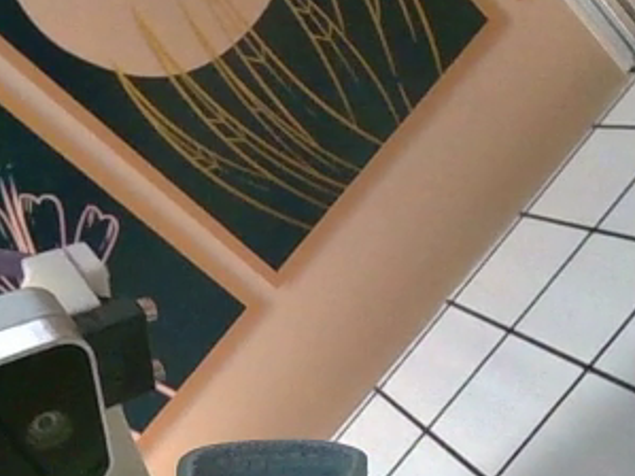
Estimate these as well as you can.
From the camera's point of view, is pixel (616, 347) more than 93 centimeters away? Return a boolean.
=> False
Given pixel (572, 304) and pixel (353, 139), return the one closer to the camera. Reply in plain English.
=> Pixel (572, 304) is nearer the lens.
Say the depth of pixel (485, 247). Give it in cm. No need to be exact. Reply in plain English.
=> 76 centimeters.
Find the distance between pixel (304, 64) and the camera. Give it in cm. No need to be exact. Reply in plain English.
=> 77 centimeters from the camera.
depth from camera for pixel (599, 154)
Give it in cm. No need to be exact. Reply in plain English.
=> Roughly 73 centimeters.
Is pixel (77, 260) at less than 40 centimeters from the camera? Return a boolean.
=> True
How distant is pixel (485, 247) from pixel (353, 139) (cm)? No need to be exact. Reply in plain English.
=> About 16 centimeters.
